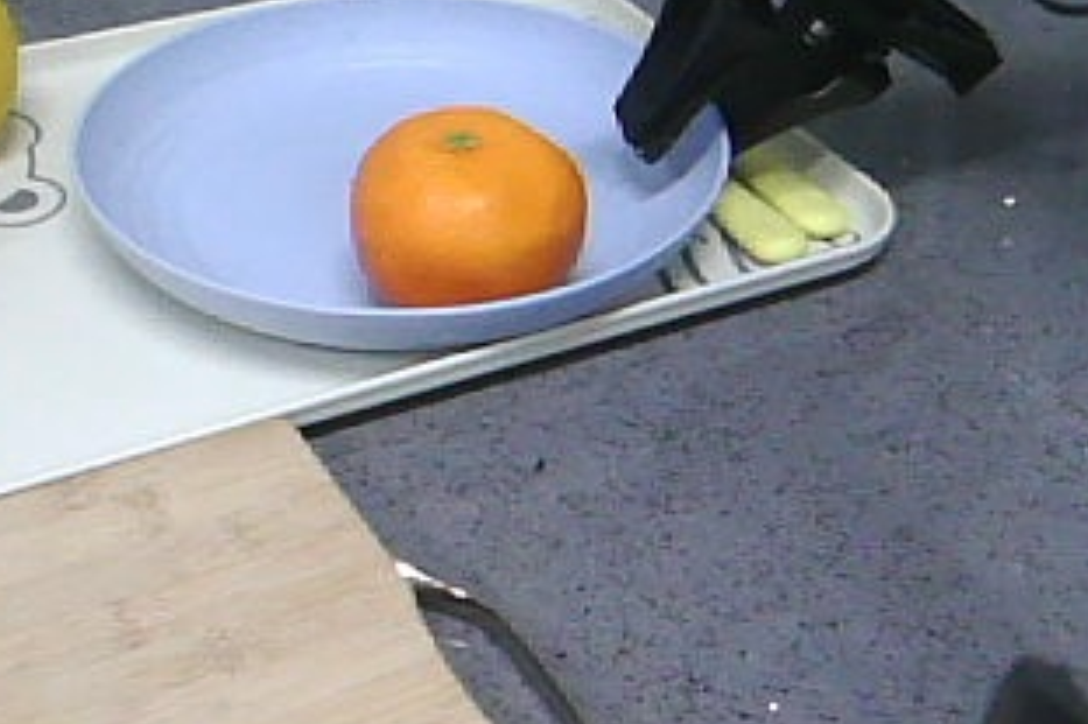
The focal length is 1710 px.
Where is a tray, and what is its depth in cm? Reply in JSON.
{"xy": [8, 358], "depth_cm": 54.2}
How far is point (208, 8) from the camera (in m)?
0.751
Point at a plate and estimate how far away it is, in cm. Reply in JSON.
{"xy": [218, 155], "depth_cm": 64.3}
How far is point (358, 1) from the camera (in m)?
0.680
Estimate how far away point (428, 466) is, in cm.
50.4
